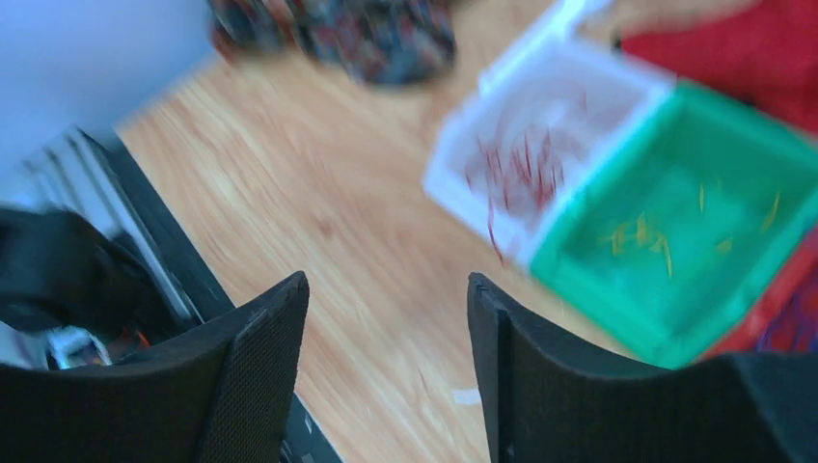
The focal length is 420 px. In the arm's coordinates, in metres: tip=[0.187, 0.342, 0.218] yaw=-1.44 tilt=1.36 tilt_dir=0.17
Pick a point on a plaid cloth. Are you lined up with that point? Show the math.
Plaid cloth: at (384, 38)
Where the gripper would land if it went straight down: (447, 374)
Offset right in the picture ≈ -0.052 m
Offset up in the picture ≈ 0.376 m
Picture right, in the arm's axes = (cos(yaw), sin(yaw)) = (cos(-1.44), sin(-1.44)) = (0.130, -0.991)
Picture up, in the arm's axes = (-sin(yaw), cos(yaw)) = (0.991, 0.130)
Move = offset right · picture right + offset up · picture up = -0.052 · (0.130, -0.991) + 0.376 · (0.991, 0.130) = (0.366, 0.100) m
New position = tip + move = (0.187, 0.342) + (0.366, 0.100) = (0.553, 0.442) m
Length of the move = √(0.366² + 0.100²) = 0.379 m
Lined up (within 0.02 m)? 0.379 ≥ 0.02, so no
